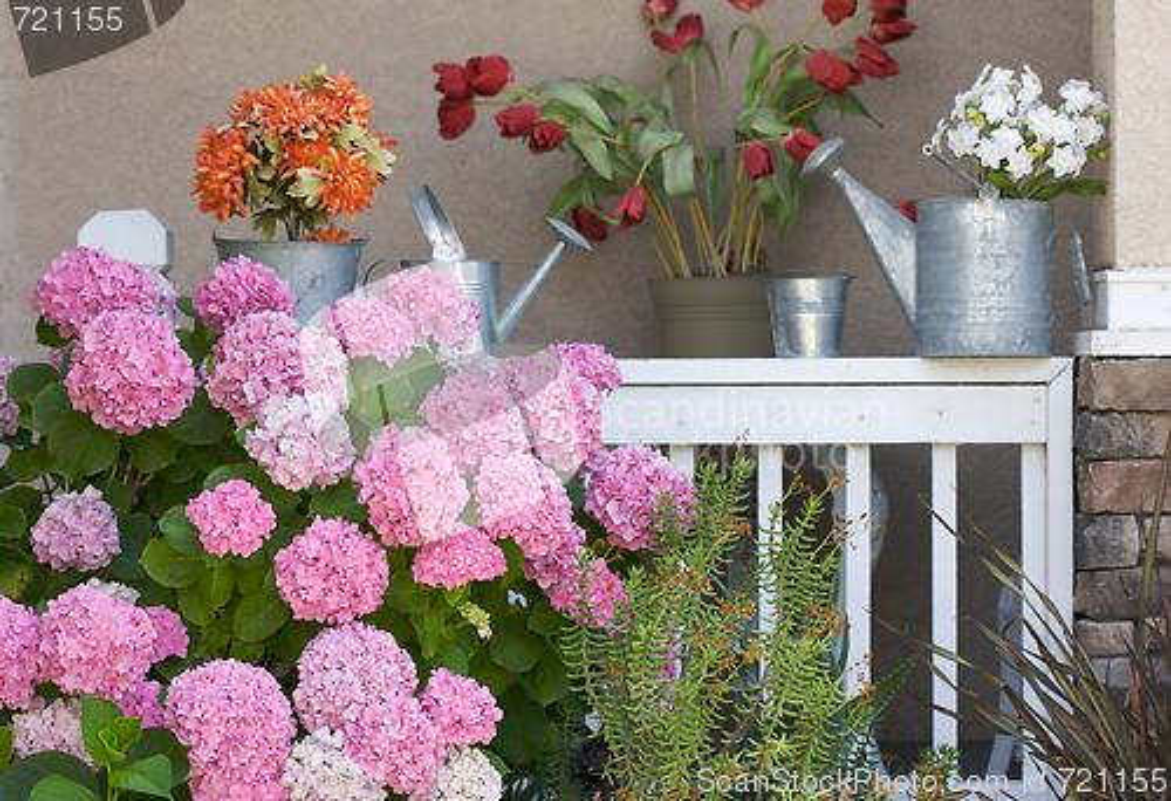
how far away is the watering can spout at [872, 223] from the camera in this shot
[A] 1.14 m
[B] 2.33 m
[B] 2.33 m
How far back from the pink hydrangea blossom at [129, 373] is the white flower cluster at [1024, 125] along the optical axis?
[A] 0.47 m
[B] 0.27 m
[A] 0.47 m
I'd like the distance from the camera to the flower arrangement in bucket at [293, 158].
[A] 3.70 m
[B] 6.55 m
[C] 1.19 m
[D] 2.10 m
[D] 2.10 m
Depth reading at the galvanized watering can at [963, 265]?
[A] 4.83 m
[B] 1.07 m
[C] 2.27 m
[C] 2.27 m
